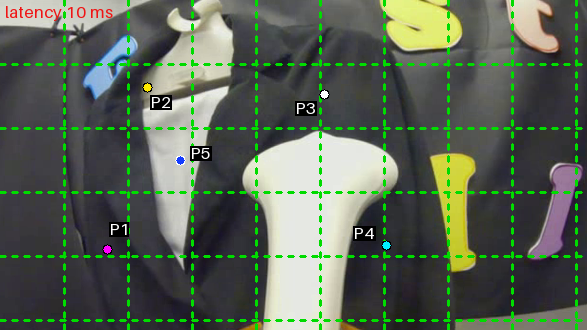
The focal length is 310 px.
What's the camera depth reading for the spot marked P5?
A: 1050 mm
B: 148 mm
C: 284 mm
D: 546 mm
C
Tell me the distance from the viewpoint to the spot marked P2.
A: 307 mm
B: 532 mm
A
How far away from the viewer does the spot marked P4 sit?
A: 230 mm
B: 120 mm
A
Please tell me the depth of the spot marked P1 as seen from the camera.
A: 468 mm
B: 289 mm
B
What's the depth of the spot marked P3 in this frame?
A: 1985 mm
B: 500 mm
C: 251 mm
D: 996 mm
C
